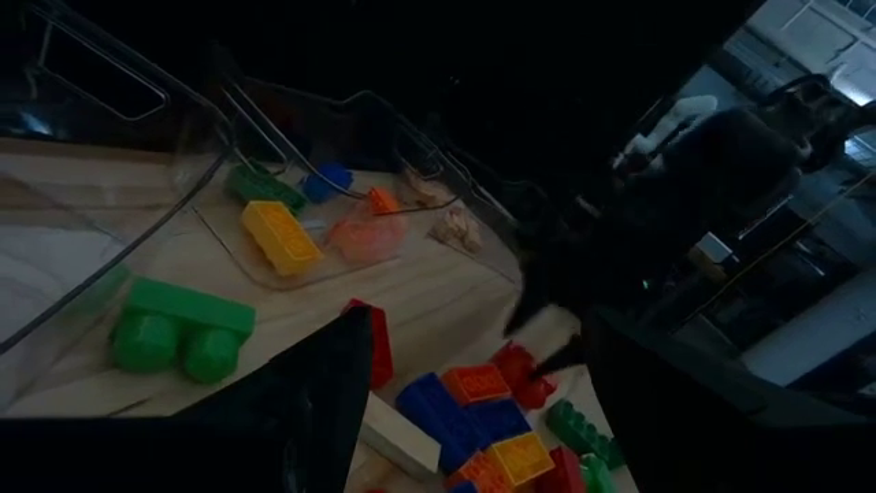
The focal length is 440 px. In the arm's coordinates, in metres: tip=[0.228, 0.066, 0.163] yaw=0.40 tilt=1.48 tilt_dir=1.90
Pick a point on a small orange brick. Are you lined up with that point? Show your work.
Small orange brick: at (518, 453)
Spot straight below the gripper: below the picture
Gap right in the picture ≈ 0.183 m
Gap up in the picture ≈ 0.148 m
Picture right, in the arm's axes = (cos(yaw), sin(yaw)) = (cos(0.40), sin(0.40)) = (0.921, 0.389)
Picture up, in the arm's axes = (-sin(yaw), cos(yaw)) = (-0.389, 0.921)
Move = gap right × picture right + gap up × picture up = 0.183 × (0.921, 0.389) + 0.148 × (-0.389, 0.921) = (0.111, 0.207) m
New position = tip + move = (0.228, 0.066) + (0.111, 0.207) = (0.339, 0.273) m
Distance to move = √(0.111² + 0.207²) = 0.235 m
Lined up (within 0.02 m)? 0.235 ≥ 0.02, so no
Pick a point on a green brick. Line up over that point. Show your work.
Green brick: at (251, 184)
Spot straight below the gripper: below the picture
Gap right in the picture ≈ -0.105 m
Gap up in the picture ≈ 0.291 m
Picture right, in the arm's axes = (cos(yaw), sin(yaw)) = (cos(0.40), sin(0.40)) = (0.921, 0.389)
Picture up, in the arm's axes = (-sin(yaw), cos(yaw)) = (-0.389, 0.921)
Move = gap right × picture right + gap up × picture up = -0.105 × (0.921, 0.389) + 0.291 × (-0.389, 0.921) = (-0.210, 0.227) m
New position = tip + move = (0.228, 0.066) + (-0.210, 0.227) = (0.018, 0.293) m
Distance to move = √((-0.210)² + 0.227²) = 0.309 m
Already lined up (within 0.02 m)? 0.309 ≥ 0.02, so no
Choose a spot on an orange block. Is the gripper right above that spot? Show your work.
Orange block: at (475, 384)
Spot straight below the gripper: below the picture
Gap right in the picture ≈ 0.141 m
Gap up in the picture ≈ 0.194 m
Picture right, in the arm's axes = (cos(yaw), sin(yaw)) = (cos(0.40), sin(0.40)) = (0.921, 0.389)
Picture up, in the arm's axes = (-sin(yaw), cos(yaw)) = (-0.389, 0.921)
Move = gap right × picture right + gap up × picture up = 0.141 × (0.921, 0.389) + 0.194 × (-0.389, 0.921) = (0.054, 0.234) m
New position = tip + move = (0.228, 0.066) + (0.054, 0.234) = (0.282, 0.300) m
Distance to move = √(0.054² + 0.234²) = 0.240 m
Lined up (within 0.02 m)? 0.240 ≥ 0.02, so no
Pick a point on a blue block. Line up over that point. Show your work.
Blue block: at (427, 404)
Spot straight below the gripper: below the picture
Gap right in the picture ≈ 0.097 m
Gap up in the picture ≈ 0.151 m
Picture right, in the arm's axes = (cos(yaw), sin(yaw)) = (cos(0.40), sin(0.40)) = (0.921, 0.389)
Picture up, in the arm's axes = (-sin(yaw), cos(yaw)) = (-0.389, 0.921)
Move = gap right × picture right + gap up × picture up = 0.097 × (0.921, 0.389) + 0.151 × (-0.389, 0.921) = (0.031, 0.177) m
New position = tip + move = (0.228, 0.066) + (0.031, 0.177) = (0.259, 0.243) m
Distance to move = √(0.031² + 0.177²) = 0.180 m
Already lined up (within 0.02 m)? 0.180 ≥ 0.02, so no
